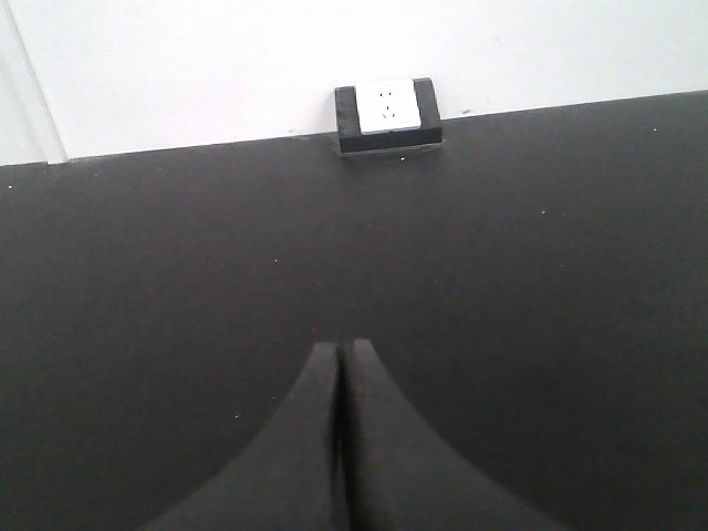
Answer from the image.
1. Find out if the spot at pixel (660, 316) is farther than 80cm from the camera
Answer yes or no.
No
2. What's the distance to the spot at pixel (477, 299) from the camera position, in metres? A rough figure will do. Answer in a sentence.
The estimated depth of the spot at pixel (477, 299) from the camera is 0.47m.
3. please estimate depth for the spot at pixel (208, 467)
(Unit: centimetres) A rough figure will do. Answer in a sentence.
The distance from the camera to the spot at pixel (208, 467) is 36cm.
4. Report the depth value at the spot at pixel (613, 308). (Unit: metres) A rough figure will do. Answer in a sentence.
The spot at pixel (613, 308) is at a depth of 0.45m.
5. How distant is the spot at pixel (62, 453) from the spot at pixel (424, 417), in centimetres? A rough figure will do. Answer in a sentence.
Between the spot at pixel (424, 417) and the spot at pixel (62, 453), the distance is 25cm.
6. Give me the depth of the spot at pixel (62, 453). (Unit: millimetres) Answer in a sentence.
The z-distance from the camera to the spot at pixel (62, 453) is 375mm.
